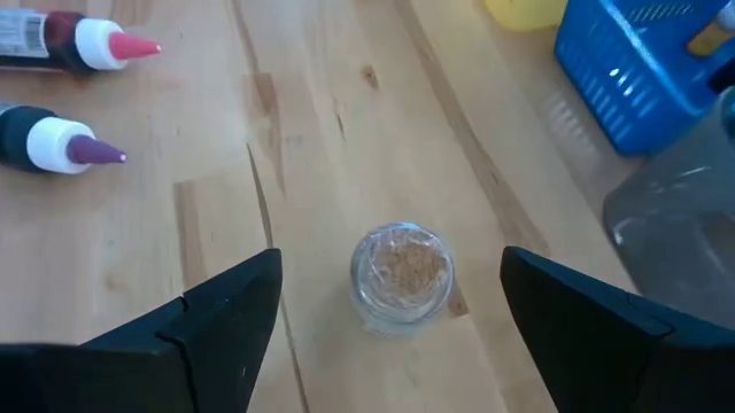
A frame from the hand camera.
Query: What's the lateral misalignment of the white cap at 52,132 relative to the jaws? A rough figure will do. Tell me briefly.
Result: About 16 cm left, I think.
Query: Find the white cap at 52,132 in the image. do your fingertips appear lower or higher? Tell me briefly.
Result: In the image, the fingertips appear lower than the white cap at 52,132.
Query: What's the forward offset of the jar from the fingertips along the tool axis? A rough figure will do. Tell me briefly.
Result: 2 cm or so.
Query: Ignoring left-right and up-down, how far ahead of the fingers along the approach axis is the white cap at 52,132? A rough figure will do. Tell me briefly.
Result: Around 9 cm to go.
